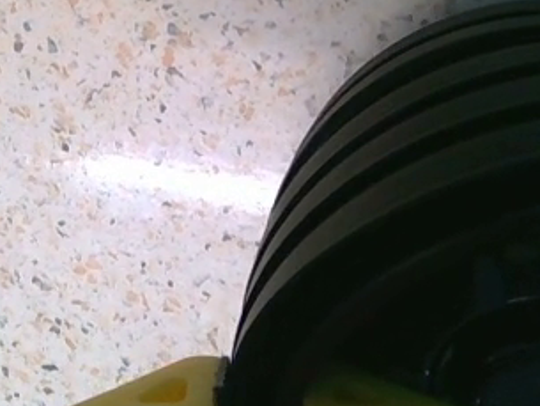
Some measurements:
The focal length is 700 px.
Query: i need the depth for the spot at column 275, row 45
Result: The spot at column 275, row 45 sits 0.143 meters from the camera.
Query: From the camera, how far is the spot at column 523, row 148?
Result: Seen from the camera, the spot at column 523, row 148 lies at a depth of 0.065 meters.
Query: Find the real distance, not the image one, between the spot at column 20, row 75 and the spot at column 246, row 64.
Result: The real-world distance between the spot at column 20, row 75 and the spot at column 246, row 64 is approximately 0.060 meters.
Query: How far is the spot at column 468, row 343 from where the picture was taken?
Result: In this image, the depth of the spot at column 468, row 343 is roughly 0.087 meters.
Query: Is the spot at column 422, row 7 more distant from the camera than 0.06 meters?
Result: yes
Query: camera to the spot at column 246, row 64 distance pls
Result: Along the camera's viewing axis, the spot at column 246, row 64 is 0.147 meters out.
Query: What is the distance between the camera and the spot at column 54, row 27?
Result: The camera sees the spot at column 54, row 27 at a depth of 0.158 meters.
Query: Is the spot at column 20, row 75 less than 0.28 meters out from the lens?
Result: yes
